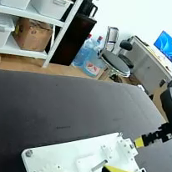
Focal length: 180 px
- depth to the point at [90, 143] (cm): 39
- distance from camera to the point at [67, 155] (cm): 32
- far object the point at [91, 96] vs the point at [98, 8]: point at [98, 8]
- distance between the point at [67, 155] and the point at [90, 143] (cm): 8
